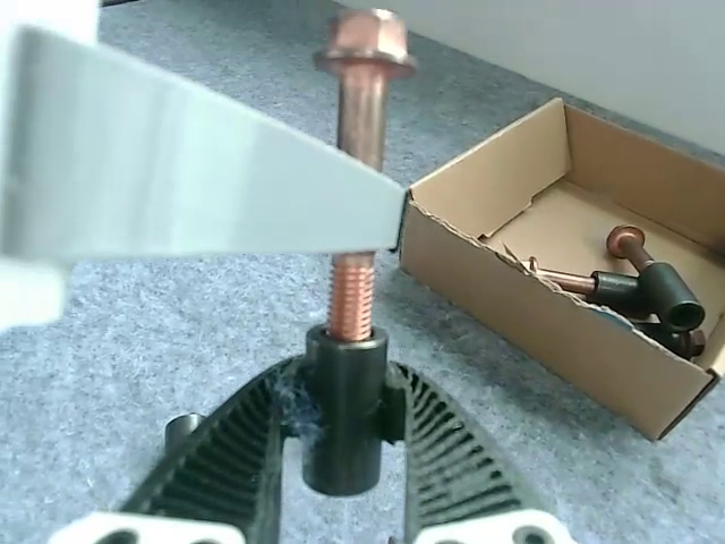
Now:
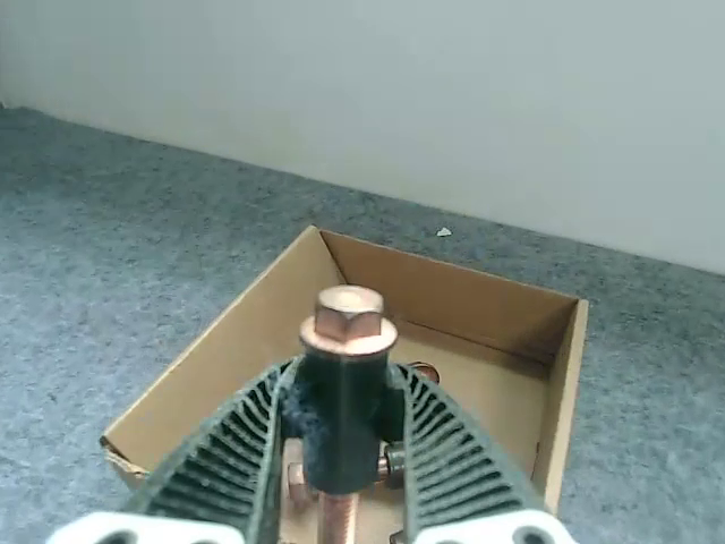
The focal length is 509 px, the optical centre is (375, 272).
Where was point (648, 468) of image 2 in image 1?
out of view
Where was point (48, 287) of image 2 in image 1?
[319, 113]
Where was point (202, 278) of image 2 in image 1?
[437, 134]
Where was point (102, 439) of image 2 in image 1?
[408, 190]
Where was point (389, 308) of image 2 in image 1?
[600, 190]
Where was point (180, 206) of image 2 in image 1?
[418, 79]
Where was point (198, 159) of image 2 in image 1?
[433, 45]
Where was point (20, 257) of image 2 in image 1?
[296, 89]
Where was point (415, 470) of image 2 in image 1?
on the gripper
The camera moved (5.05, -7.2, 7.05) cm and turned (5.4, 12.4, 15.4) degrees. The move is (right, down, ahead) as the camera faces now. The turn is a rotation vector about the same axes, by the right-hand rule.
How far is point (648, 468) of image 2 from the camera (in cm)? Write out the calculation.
Match in image 1: out of view, so can't triangulate
Estimated depth ≈ 22.8 cm
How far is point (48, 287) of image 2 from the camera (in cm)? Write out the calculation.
Match in image 1: (319, 113)
Lens distortion: small
Without the rotation = (319, 113) rotated by (-5.4, -12.4, -15.4) degrees = (171, 193)
Parallax in x = 171 − 48 = 123 px
Pixels from centre = 171 − 375 = -204 px
Depth = (focal length × move right − pixels from centre × move ahead) ÷ parallax = (509 × 5.05 − (-204) × 7.05) ÷ 123 = (2570.45 − (-1438.2)) ÷ 123 = 4008.65 ÷ 123 = 32.6 cm
